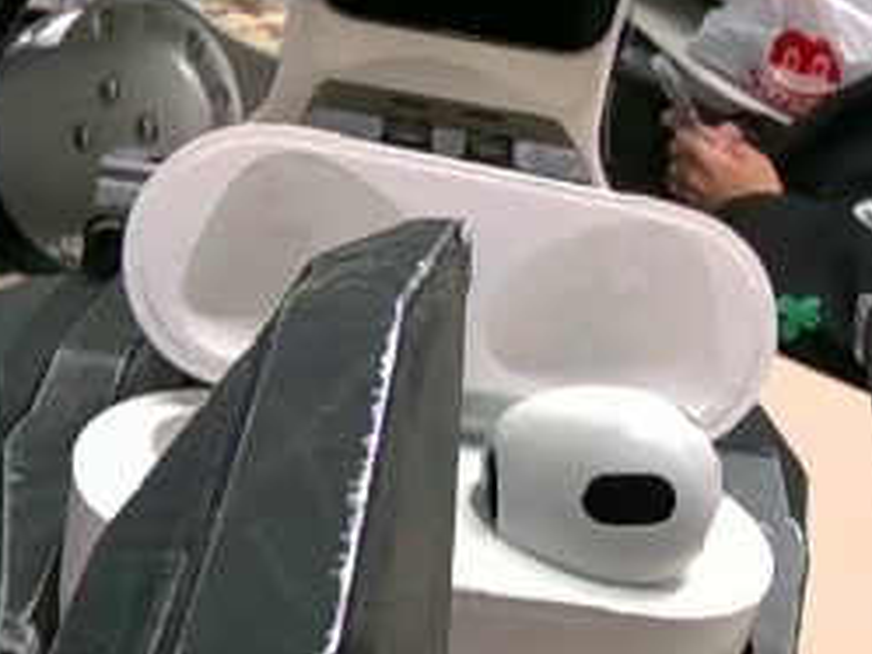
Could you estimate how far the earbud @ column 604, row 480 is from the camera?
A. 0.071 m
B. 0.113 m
B
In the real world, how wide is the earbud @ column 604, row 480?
0.020 m.
